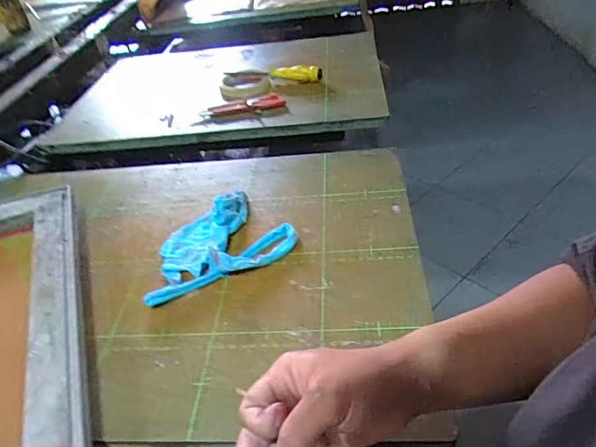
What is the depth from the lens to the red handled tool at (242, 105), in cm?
76.7
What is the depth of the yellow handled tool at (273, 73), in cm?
84.2
